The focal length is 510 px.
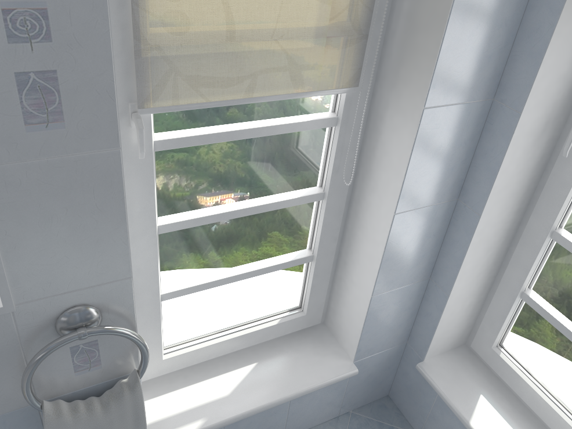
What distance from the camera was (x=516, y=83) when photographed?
1353 millimetres

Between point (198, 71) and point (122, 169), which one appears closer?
point (122, 169)

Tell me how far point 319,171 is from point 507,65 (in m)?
0.58

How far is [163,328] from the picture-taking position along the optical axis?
5.32ft

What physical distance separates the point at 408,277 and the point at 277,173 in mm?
609

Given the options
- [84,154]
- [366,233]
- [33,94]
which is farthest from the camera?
[366,233]

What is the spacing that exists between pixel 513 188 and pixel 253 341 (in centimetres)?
101

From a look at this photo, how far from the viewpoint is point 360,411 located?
6.92 feet

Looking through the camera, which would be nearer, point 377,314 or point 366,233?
point 366,233

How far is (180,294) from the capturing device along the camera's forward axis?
5.12ft

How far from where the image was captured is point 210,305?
1662 mm

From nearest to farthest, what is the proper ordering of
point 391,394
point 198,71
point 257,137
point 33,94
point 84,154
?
point 33,94 → point 84,154 → point 198,71 → point 257,137 → point 391,394

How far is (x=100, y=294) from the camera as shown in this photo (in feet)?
3.81

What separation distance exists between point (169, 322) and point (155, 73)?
821 millimetres

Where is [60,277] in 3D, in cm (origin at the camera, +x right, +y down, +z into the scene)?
(-48, 13, 109)

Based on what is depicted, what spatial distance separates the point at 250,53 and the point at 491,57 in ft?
2.06

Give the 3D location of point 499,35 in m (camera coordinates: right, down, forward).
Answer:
(0.54, -0.45, 1.30)

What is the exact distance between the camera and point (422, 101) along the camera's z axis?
4.31 feet

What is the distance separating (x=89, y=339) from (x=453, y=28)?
3.73 ft

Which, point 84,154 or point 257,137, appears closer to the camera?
point 84,154

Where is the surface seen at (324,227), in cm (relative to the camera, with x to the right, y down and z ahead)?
(13, 4, 168)

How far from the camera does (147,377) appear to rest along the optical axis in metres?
1.69

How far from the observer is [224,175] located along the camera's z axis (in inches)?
55.0
